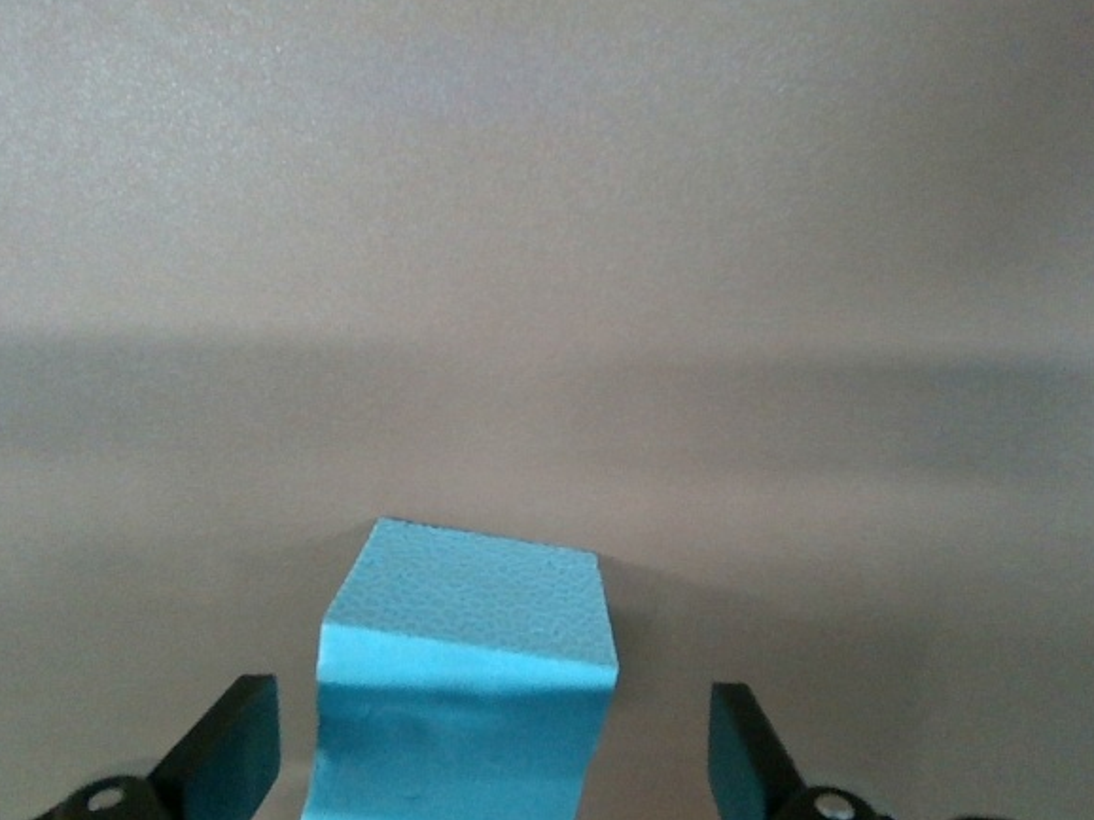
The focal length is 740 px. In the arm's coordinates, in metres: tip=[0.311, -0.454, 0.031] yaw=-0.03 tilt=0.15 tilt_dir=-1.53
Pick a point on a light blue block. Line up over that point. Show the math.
Light blue block: at (460, 737)
Going straight down, the gripper lands at: (495, 719)
Offset right in the image ≈ -0.006 m
Offset up in the image ≈ 0.008 m, after correcting for the viewing angle (in raw pixels, the point is below the landing spot)
Image right, in the arm's axes = (cos(yaw), sin(yaw)) = (cos(-0.03), sin(-0.03)) = (1.000, -0.030)
Image up, in the arm's axes = (-sin(yaw), cos(yaw)) = (0.030, 1.000)
Move = offset right × image right + offset up × image up = -0.006 × (1.000, -0.030) + 0.008 × (0.030, 1.000) = (-0.006, 0.008) m
Target = tip + move = (0.311, -0.454) + (-0.006, 0.008) = (0.305, -0.446) m
Distance to move = √((-0.006)² + 0.008²) = 0.010 m
Lined up before moving (within 0.02 m)? 0.010 < 0.02, so yes
